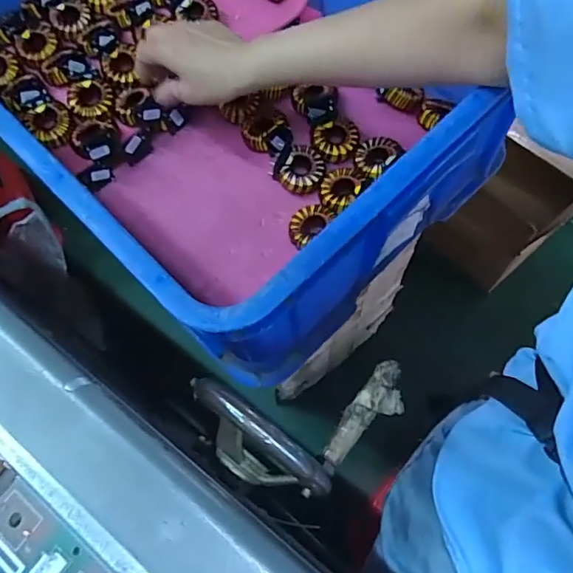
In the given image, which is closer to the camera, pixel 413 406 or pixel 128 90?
pixel 128 90

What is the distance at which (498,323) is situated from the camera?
39.66 inches

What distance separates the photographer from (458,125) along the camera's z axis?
0.342 meters

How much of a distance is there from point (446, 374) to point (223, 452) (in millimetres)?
834

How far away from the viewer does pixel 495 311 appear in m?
1.006

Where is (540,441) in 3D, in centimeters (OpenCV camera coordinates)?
(16.8, 10.3, 32.2)

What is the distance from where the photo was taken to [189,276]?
495mm

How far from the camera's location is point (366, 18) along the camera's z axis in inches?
14.28

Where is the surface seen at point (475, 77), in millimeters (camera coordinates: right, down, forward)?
(134, -149, 346)

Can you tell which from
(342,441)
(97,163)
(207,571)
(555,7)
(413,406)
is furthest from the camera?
(413,406)

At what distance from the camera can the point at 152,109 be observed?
1.728 ft

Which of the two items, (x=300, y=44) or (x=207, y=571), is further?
(x=300, y=44)

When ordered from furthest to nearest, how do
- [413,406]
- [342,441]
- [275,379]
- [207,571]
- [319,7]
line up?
[413,406] → [319,7] → [275,379] → [342,441] → [207,571]

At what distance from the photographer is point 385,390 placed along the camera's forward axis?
0.303m

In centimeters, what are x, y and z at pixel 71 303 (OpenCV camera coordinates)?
(-31.2, 2.4, 70.5)

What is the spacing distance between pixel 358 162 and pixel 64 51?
373 mm

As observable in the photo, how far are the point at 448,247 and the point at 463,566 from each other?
731mm

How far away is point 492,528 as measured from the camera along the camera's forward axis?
306 millimetres

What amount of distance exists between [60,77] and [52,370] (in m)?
0.449

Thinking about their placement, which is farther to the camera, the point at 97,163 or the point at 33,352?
the point at 97,163

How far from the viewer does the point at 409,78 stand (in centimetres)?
36.8

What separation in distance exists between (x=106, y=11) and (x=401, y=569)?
67.5cm

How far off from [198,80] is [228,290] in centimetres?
19.8
